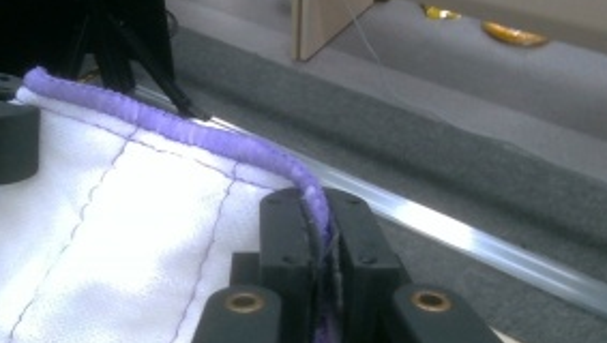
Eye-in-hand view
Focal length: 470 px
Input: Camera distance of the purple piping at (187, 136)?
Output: 4.9 inches
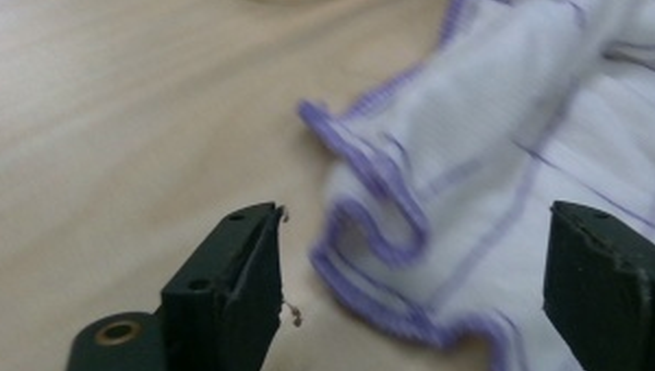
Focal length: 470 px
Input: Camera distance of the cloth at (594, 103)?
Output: 6.9 inches
